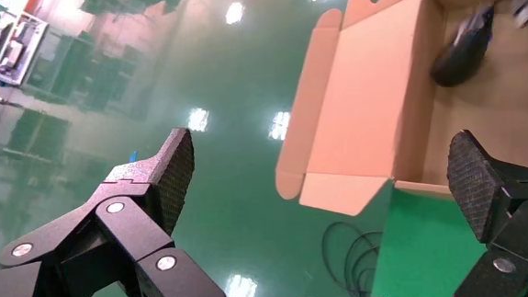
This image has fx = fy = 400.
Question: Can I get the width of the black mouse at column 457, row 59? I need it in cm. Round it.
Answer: About 4 centimeters across.

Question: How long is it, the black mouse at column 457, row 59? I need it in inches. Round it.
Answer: around 4 inches

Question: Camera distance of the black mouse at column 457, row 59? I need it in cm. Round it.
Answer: Estimated at 44 centimeters.

